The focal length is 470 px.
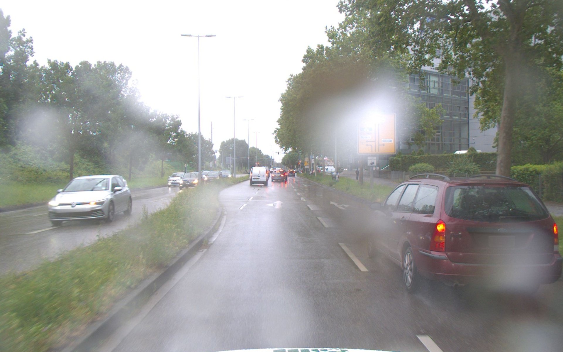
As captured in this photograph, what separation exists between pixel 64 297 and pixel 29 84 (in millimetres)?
24157

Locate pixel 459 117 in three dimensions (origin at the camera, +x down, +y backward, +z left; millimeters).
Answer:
(-3422, -30699, -11262)

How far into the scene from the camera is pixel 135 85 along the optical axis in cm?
6501

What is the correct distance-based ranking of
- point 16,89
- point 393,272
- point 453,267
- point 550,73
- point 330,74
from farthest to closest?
point 330,74 → point 16,89 → point 550,73 → point 393,272 → point 453,267

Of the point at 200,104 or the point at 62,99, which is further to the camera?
the point at 62,99

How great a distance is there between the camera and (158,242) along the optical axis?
7.20 meters

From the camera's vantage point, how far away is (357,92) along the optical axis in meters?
32.0

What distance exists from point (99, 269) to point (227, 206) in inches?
581

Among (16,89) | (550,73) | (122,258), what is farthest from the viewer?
(16,89)

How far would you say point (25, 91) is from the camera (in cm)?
2597

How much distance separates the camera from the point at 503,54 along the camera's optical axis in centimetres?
1378

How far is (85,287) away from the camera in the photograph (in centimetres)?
490

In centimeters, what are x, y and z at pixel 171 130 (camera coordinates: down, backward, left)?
(-566, -6647, 1610)

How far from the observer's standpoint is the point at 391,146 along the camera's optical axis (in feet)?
105

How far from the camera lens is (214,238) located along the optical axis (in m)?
11.2

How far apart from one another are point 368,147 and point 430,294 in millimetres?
27313

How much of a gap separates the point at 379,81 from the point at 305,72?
18.6 feet

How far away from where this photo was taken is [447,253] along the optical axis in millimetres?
5165

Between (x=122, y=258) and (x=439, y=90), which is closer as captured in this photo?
(x=122, y=258)

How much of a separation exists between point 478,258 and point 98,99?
36397 mm

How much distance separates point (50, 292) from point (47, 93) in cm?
3641

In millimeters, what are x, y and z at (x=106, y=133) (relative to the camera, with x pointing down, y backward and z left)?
(-2925, -36828, 14017)

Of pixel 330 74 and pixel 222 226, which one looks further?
pixel 330 74
